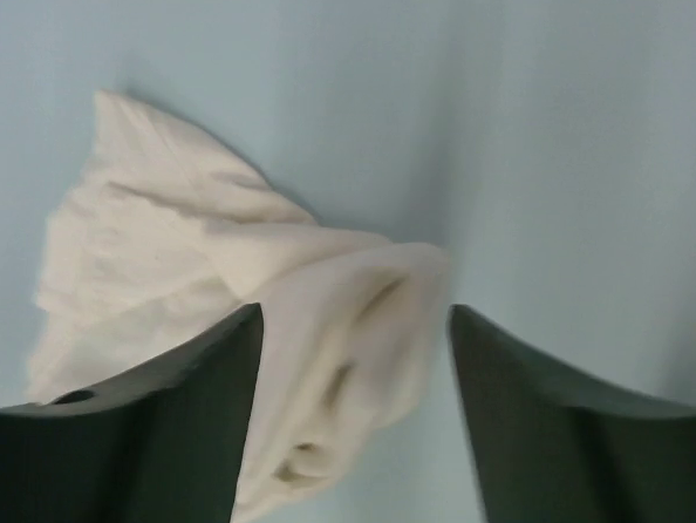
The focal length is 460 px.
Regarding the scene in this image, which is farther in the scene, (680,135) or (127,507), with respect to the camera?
(680,135)

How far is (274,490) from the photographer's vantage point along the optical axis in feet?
1.130

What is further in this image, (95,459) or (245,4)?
(245,4)

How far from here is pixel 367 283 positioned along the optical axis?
31.7cm

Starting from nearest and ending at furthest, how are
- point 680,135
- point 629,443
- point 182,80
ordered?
point 629,443
point 680,135
point 182,80

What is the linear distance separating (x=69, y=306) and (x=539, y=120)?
1.377 feet

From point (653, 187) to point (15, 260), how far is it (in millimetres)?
539

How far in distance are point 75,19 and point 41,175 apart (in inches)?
5.62

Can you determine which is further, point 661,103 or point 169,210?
point 169,210

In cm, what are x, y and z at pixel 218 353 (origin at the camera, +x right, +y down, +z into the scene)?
(-2.7, 1.9, 9.3)

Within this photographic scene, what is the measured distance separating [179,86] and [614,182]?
341 millimetres

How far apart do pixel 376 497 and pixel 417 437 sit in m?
0.057

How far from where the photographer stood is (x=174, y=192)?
1.243 feet

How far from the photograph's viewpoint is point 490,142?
314 mm

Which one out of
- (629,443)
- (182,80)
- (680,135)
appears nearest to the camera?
(629,443)

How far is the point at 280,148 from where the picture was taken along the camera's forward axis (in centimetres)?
35.4

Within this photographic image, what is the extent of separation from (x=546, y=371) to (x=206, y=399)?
6.6cm

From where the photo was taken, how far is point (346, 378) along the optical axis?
0.327 m

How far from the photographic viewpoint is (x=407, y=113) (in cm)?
32.8

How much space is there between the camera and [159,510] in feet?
0.234

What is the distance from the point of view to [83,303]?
40.4 centimetres

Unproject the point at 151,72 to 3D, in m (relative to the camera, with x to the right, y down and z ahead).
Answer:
(-0.167, -0.161, 0.384)

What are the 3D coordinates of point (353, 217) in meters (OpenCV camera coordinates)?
(0.004, -0.034, 0.339)
